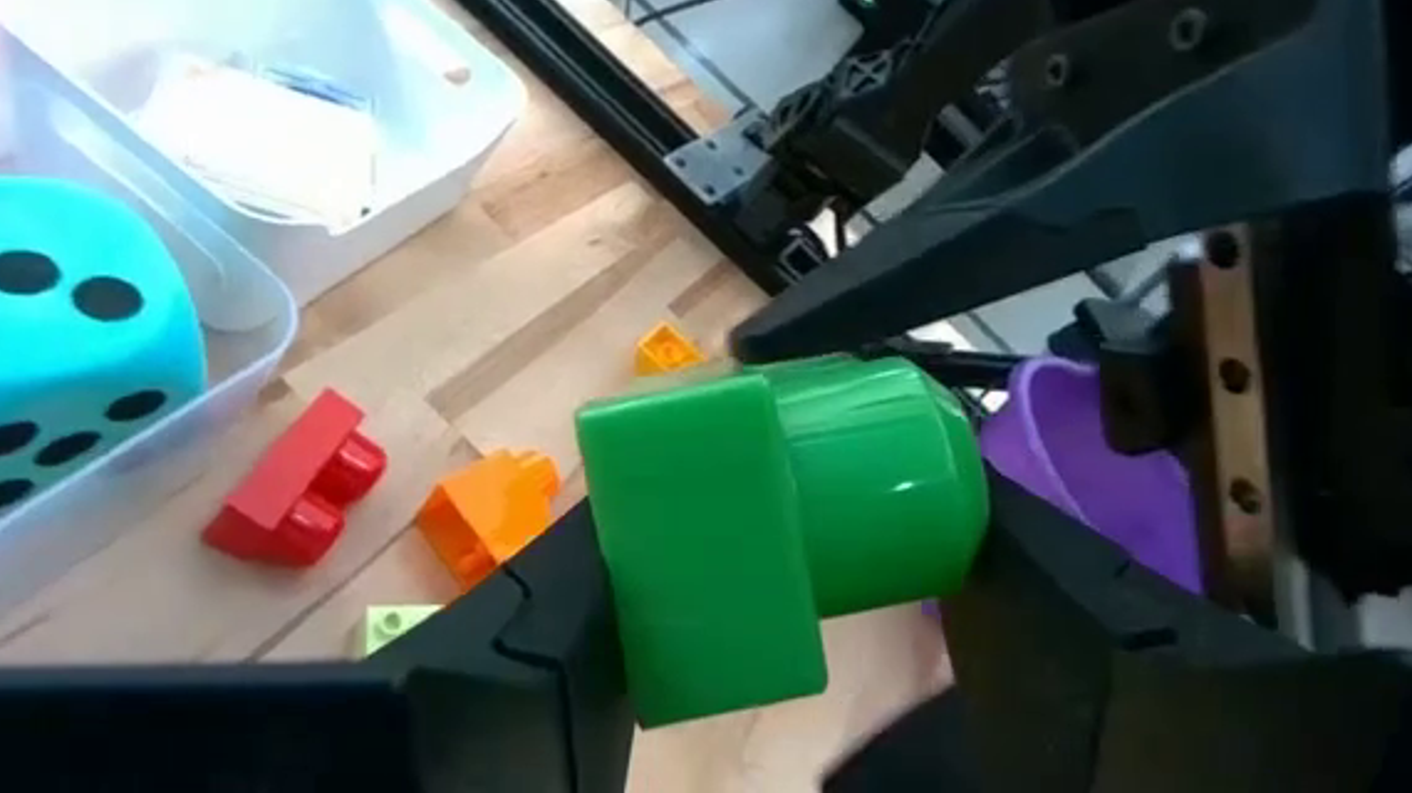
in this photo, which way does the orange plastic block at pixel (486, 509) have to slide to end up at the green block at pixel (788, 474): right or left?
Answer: right
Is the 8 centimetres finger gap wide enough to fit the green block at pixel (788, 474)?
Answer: yes
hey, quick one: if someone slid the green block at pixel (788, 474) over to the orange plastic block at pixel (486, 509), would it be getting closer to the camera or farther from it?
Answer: farther
